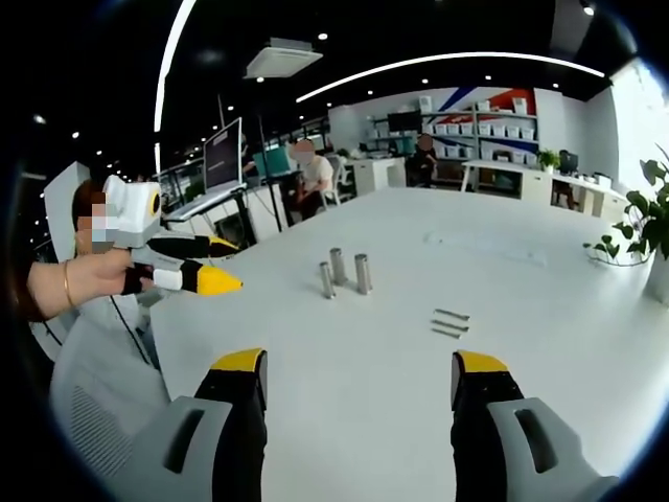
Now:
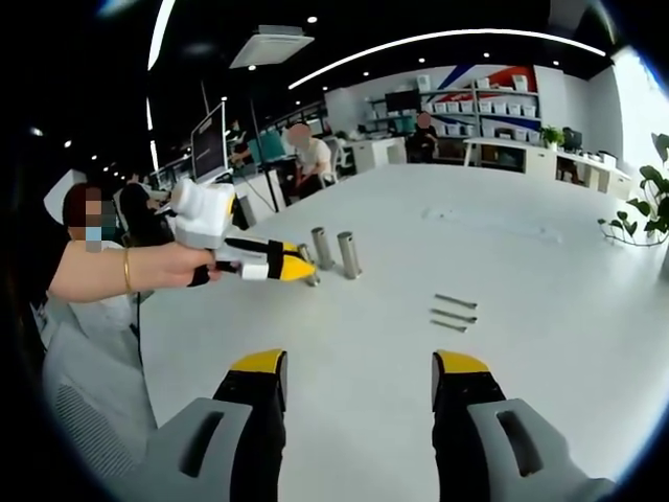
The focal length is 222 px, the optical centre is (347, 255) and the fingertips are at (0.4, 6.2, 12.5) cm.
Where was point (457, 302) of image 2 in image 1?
[453, 315]
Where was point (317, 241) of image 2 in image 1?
[334, 260]
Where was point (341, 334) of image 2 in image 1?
[357, 339]
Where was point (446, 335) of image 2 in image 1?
[444, 340]
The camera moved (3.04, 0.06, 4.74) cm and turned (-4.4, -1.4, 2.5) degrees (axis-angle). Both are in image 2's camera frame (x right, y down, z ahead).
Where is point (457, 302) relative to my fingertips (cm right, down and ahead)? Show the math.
Same point in image 1: (453, 315)
Lens distortion: too large to triangulate
Depth by eye ≈ 23.2 cm
Right of the camera ≈ 12.7 cm
Down from the camera ≈ 5.5 cm
Offset = (right, down, depth) − fingertips = (12.7, 5.5, 23.2) − (0.4, 6.2, 12.5) = (12.3, -0.7, 10.7) cm
If I closed now, would that point be between the fingertips? no
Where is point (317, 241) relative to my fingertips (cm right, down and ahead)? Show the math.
Same point in image 1: (334, 260)
Lens distortion: small
Without the rotation = (334, 260) rotated by (4.4, 1.4, -2.5) degrees = (339, 243)
Shift in x = 339 − 317 = 22 px
Pixels from centre = 339 − 347 = -8 px
Depth = (focal length × move right − pixels from centre × move ahead) / shift = (222 × 3.04 − (-8) × 4.74) / 22 = (674.88 − (-37.92)) / 22 = 712.8 / 22 = 32.4 cm
Right of the camera ≈ -4.5 cm
Down from the camera ≈ -2.2 cm
Offset = (right, down, depth) − fingertips = (-4.5, -2.2, 32.4) − (0.4, 6.2, 12.5) = (-4.9, -8.4, 19.9) cm
If I closed now, would that point be between the fingertips? no
